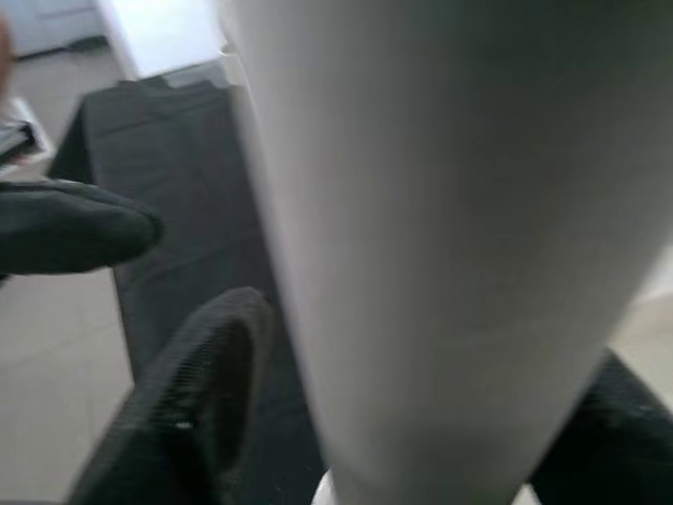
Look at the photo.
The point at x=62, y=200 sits 0.13 m from the camera.
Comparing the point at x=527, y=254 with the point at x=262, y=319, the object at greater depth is the point at x=262, y=319.
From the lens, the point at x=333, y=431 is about 0.07 m away.
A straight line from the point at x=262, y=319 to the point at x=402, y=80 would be 0.06 m long.
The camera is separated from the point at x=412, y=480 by 0.06 m.
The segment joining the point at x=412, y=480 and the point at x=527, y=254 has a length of 0.04 m.
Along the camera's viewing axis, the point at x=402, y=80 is 0.04 m out.
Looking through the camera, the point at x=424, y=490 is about 0.06 m away.
